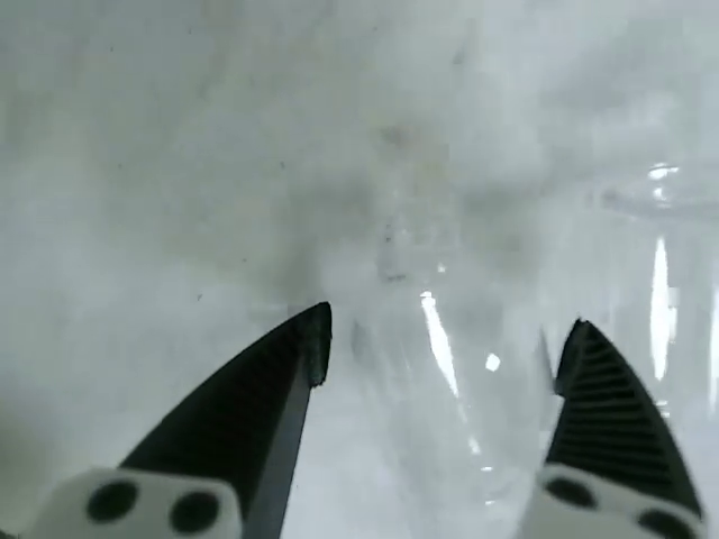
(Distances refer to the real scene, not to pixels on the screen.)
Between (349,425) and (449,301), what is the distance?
4.7 centimetres

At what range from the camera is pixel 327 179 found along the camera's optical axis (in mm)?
128

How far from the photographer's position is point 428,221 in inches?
5.26

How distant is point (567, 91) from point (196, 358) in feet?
0.391

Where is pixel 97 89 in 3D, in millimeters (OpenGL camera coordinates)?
(-62, 41, -116)

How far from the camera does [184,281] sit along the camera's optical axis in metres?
0.131

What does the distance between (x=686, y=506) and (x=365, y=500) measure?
0.103 metres

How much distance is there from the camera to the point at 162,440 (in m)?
0.087

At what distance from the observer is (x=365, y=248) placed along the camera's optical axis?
0.134m

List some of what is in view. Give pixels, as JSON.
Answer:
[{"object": "clear topless bottle", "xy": [448, 381]}]

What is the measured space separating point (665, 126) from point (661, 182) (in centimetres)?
1.5

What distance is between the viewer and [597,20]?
0.124 m

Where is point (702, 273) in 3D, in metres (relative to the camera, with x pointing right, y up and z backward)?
(0.095, -0.001, -0.146)

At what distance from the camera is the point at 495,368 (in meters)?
0.148

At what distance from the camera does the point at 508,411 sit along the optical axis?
153 mm
